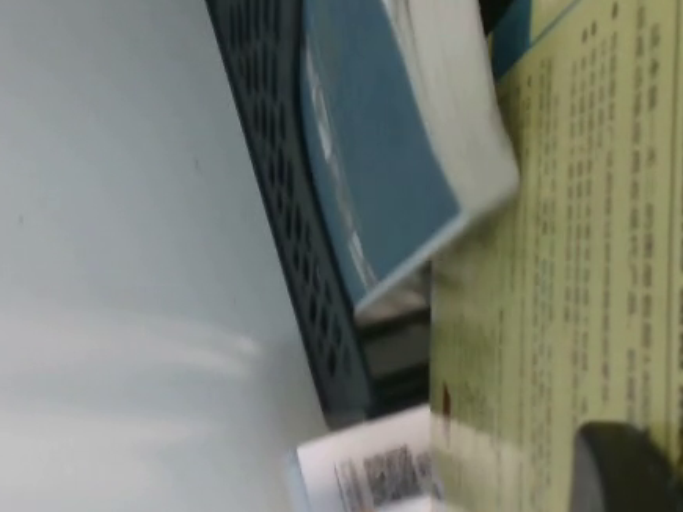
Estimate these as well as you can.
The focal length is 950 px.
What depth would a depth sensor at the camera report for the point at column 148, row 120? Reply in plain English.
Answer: 47.9 cm.
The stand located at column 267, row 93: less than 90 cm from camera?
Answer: yes
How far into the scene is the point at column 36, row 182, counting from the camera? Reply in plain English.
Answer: Estimated at 45.9 cm.
